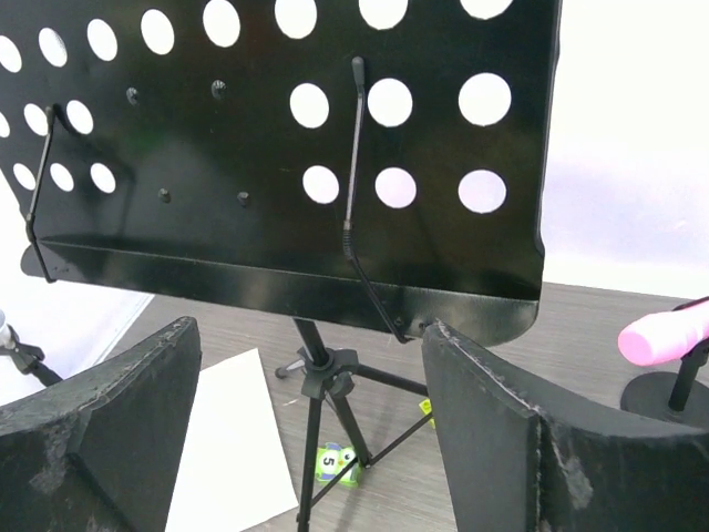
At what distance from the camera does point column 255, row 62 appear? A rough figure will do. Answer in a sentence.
It's roughly 235 mm from the lens.
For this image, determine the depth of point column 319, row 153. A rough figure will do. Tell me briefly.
Looks like 249 mm.
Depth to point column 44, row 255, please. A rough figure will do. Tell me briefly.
About 373 mm.
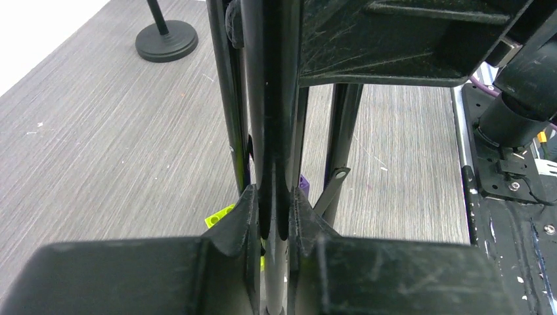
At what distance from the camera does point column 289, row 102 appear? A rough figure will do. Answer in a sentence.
It's roughly 82 mm from the lens.
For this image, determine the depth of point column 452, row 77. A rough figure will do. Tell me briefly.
Looks like 99 mm.
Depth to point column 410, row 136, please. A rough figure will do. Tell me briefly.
About 393 mm.
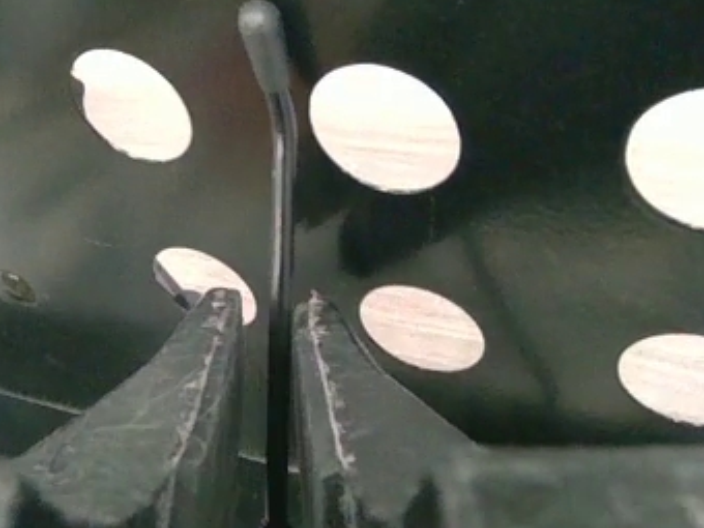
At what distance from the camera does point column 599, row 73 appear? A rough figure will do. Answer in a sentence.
It's roughly 102 mm from the lens.
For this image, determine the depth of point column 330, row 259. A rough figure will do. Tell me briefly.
Looks like 145 mm.
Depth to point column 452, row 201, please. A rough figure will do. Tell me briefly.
About 125 mm.
